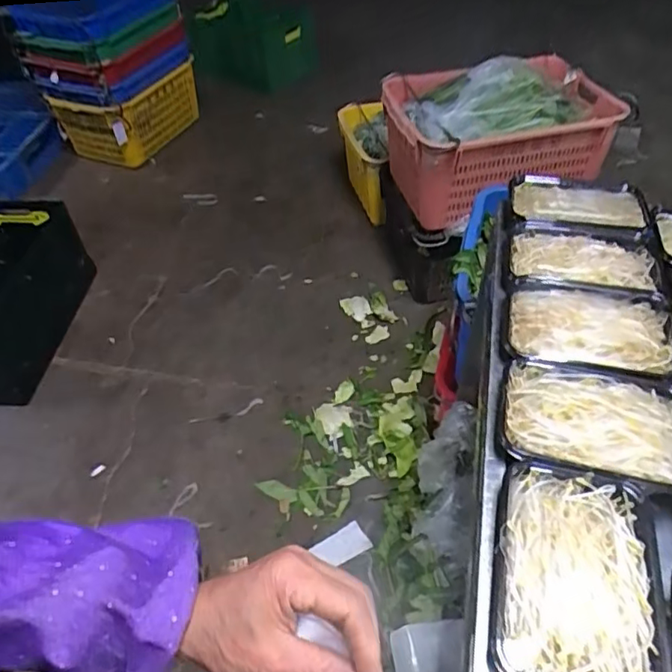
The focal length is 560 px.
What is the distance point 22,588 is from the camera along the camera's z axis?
31.4 centimetres

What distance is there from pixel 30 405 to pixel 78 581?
1549mm

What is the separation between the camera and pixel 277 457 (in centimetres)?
150.3

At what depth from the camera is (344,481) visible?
1.446 metres

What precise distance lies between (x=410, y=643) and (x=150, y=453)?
920mm

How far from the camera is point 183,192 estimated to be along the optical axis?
250.3 cm

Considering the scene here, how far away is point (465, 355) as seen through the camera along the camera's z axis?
1135 mm

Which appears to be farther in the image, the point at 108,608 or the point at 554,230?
the point at 554,230

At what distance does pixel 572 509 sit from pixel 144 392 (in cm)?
141.6

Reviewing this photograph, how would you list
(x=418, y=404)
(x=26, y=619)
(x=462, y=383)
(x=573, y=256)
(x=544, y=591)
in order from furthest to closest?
(x=418, y=404), (x=462, y=383), (x=573, y=256), (x=544, y=591), (x=26, y=619)

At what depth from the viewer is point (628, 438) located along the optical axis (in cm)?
52.8

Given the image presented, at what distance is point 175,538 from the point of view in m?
0.364

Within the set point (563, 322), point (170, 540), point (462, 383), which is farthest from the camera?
point (462, 383)

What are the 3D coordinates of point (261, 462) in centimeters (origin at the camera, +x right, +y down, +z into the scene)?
(-19.9, 33.9, 149.7)

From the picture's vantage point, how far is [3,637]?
0.990 feet

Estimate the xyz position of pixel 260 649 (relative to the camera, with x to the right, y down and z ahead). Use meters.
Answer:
(-0.041, 0.169, 0.301)

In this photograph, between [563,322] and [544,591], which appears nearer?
[544,591]

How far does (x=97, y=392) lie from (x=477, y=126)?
1.364 metres

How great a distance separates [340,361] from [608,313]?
1.162 metres

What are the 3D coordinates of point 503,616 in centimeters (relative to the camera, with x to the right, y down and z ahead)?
(13.1, 21.9, 43.8)

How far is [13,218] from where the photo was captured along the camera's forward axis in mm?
2034

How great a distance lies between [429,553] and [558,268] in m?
0.491
